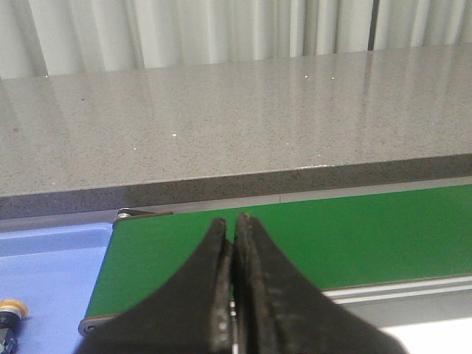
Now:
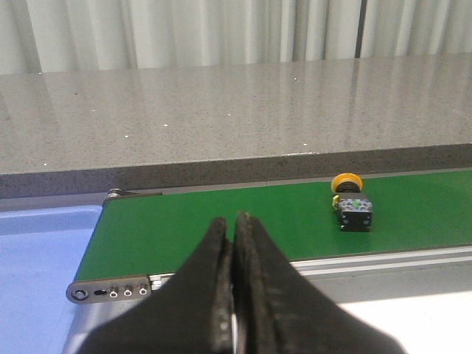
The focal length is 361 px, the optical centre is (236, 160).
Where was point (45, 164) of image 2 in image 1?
[53, 182]
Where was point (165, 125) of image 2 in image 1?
[174, 135]
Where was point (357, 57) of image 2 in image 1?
[370, 49]
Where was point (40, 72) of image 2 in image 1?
[46, 75]
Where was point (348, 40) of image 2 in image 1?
[360, 32]
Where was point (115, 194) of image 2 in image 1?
[125, 214]
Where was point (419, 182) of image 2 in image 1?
[440, 196]
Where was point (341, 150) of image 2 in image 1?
[357, 161]
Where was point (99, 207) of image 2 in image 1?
[111, 226]
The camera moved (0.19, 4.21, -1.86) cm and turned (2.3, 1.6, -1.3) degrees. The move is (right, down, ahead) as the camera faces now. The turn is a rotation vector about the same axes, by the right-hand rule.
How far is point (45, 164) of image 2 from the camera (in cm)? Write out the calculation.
In image 1: (53, 182)
Lens distortion: small
Without the rotation = (53, 182) rotated by (-2.3, -1.6, 1.3) degrees = (39, 193)
Disparity in y = 193 − 164 = 29 px
Pixels from centre = 193 − 160 = 33 px
Depth = (focal length × move down − pixels from centre × move ahead) / disparity = (361 × 4.21 − 33 × (-1.86)) / 29 = (1519.81 − (-61.38)) / 29 = 1581.19 / 29 = 54.5 cm
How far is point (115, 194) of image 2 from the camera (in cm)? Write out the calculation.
In image 1: (125, 214)
Lens distortion: small
Without the rotation = (125, 214) rotated by (-2.3, -1.6, 1.3) degrees = (112, 227)
Disparity in y = 227 − 194 = 33 px
Pixels from centre = 227 − 160 = 67 px
Depth = (focal length × move down − pixels from centre × move ahead) / disparity = (361 × 4.21 − 67 × (-1.86)) / 33 = (1519.81 − (-124.62)) / 33 = 1644.43 / 33 = 49.8 cm
